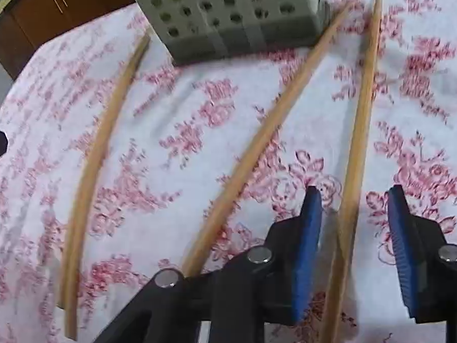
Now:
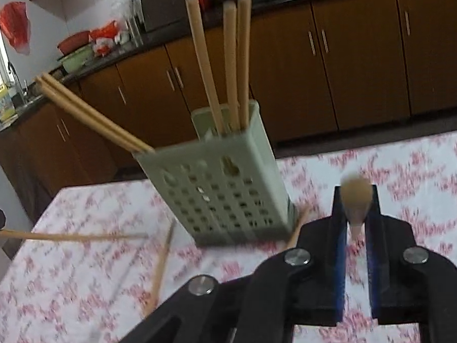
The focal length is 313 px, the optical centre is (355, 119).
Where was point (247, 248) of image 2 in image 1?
[247, 59]
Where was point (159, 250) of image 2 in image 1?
[122, 75]
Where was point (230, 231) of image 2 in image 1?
[224, 31]
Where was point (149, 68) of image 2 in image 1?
out of view
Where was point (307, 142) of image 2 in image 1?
out of view
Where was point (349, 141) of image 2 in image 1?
out of view
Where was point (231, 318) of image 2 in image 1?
on the gripper
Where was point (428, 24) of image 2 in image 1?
out of view
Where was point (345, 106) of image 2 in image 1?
out of view
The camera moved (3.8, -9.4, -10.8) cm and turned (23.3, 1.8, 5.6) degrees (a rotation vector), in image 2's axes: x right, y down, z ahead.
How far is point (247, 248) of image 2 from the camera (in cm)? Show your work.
Same point in image 1: (247, 59)
Lens distortion: too large to triangulate
Estimated depth ≈ 31.7 cm
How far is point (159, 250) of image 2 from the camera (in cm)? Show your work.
Same point in image 1: (122, 75)
Lens distortion: too large to triangulate
Estimated depth ≈ 31.9 cm
